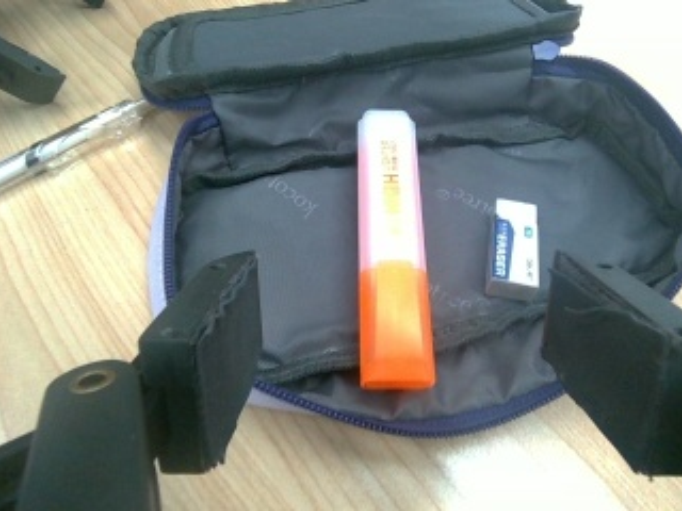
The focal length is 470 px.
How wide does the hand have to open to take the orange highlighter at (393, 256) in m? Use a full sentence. The orange highlighter at (393, 256) is approximately 0.023 metres in width.
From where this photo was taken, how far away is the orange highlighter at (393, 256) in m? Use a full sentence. The depth of the orange highlighter at (393, 256) is 0.166 metres.
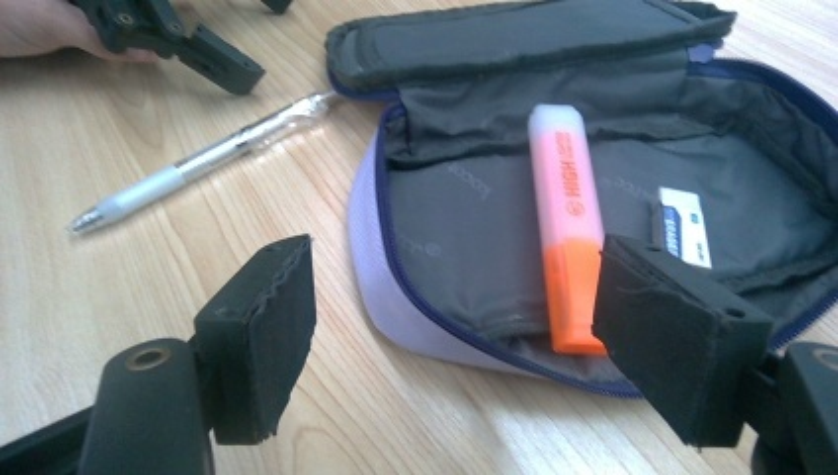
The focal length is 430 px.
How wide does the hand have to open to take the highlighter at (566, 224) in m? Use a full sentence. The highlighter at (566, 224) is approximately 0.024 metres in width.
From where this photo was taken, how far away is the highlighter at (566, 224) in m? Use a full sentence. The depth of the highlighter at (566, 224) is 0.172 metres.
